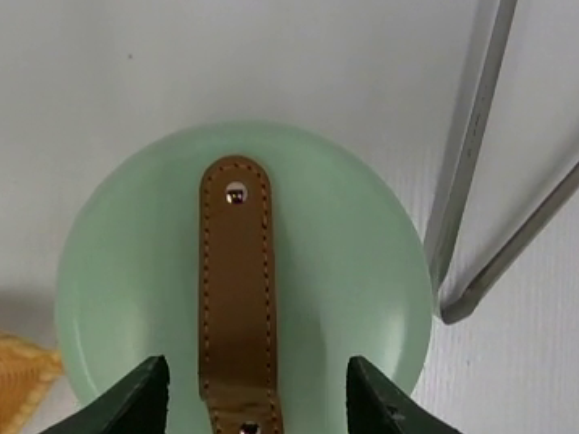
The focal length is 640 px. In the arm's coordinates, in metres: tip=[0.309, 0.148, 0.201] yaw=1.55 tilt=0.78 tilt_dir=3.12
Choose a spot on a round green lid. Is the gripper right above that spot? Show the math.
Round green lid: pixel (353, 280)
Going straight down, the gripper lands at: (252, 351)
Error right in the picture ~ 0.028 m
Error up in the picture ~ 0.017 m
Picture right, in the arm's axes = (cos(yaw), sin(yaw)) = (cos(1.55), sin(1.55)) = (0.021, 1.000)
Picture up, in the arm's axes = (-sin(yaw), cos(yaw)) = (-1.000, 0.021)
Move = error right * picture right + error up * picture up = 0.028 * (0.021, 1.000) + 0.017 * (-1.000, 0.021) = (-0.016, 0.028) m
Target = tip + move = (0.309, 0.148) + (-0.016, 0.028) = (0.293, 0.176) m
Distance to move = sqrt((-0.016)**2 + 0.028**2) = 0.032 m
Lined up (within 0.02 m)? 0.032 >= 0.02, so no
